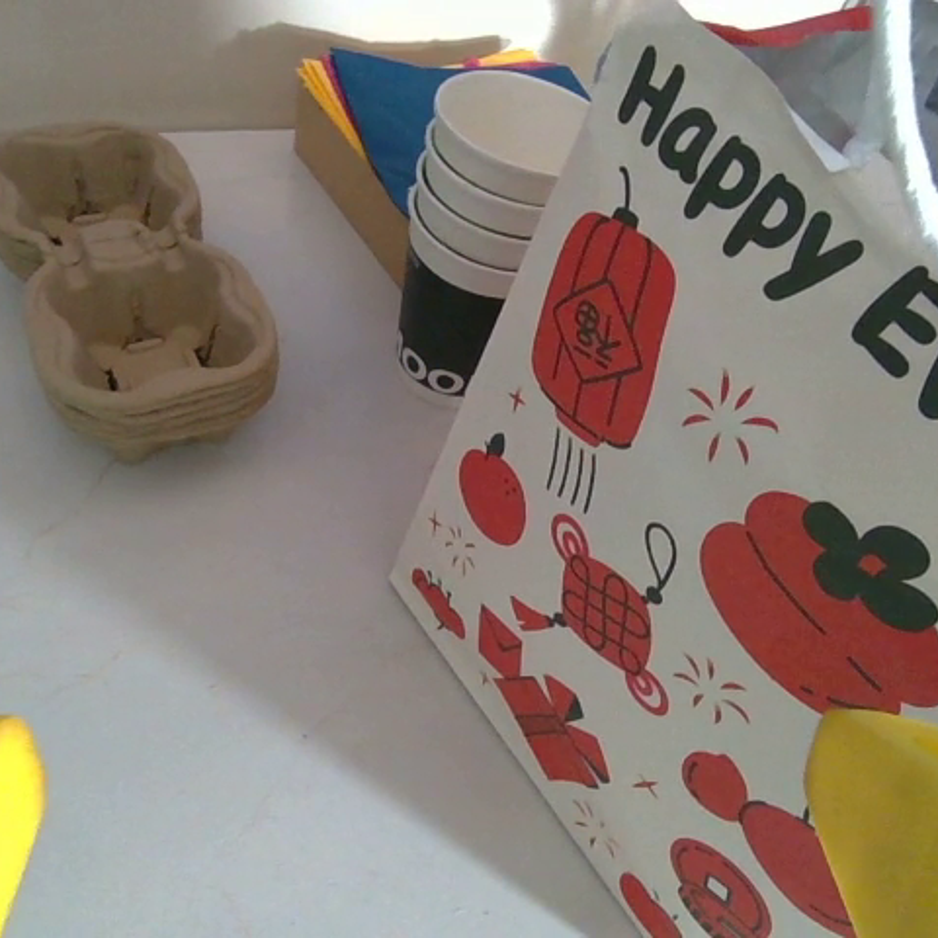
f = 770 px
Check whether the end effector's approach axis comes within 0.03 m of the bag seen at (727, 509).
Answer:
No
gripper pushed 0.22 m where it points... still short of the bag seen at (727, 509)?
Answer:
No
